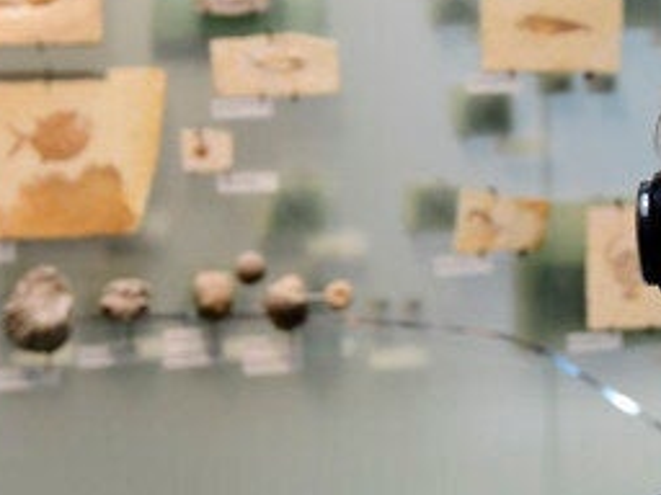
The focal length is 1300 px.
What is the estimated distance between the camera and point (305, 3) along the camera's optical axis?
2.40m

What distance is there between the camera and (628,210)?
245cm

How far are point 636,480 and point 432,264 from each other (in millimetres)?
579

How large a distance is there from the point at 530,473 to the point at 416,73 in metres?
0.79

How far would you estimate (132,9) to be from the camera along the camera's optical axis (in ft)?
7.81

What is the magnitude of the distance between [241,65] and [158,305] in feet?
1.49

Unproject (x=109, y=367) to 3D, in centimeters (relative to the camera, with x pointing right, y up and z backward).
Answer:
(-38, -21, -235)

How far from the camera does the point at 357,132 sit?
2.41 meters

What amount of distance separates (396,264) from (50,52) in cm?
72

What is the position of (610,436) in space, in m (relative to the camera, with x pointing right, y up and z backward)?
(0.54, -0.36, -2.46)

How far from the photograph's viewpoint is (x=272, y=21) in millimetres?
2392

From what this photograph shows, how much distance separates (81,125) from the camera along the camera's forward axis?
7.68 feet

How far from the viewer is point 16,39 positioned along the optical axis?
233 cm

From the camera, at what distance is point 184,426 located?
2.37 metres

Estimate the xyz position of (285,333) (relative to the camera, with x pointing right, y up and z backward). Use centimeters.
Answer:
(-8, -16, -238)

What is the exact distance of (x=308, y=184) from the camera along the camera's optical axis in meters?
2.40

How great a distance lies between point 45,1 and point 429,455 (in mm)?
1062

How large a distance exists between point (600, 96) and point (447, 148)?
0.32m
